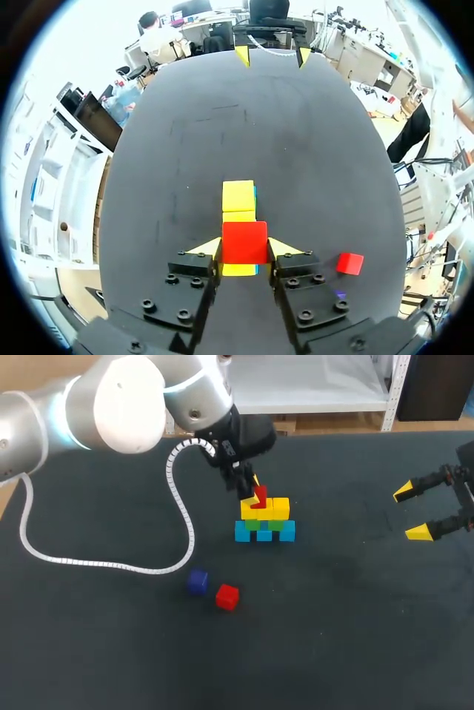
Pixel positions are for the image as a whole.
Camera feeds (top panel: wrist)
Tell me which of the yellow cubes seen at (237, 196) and the red cube seen at (244, 241) sits nearer to the lens.
A. the yellow cubes
B. the red cube
Answer: B
For a 1.5 centimetres opening, is the red cube seen at (244, 241) narrow enough?
A. Yes
B. No
Answer: B
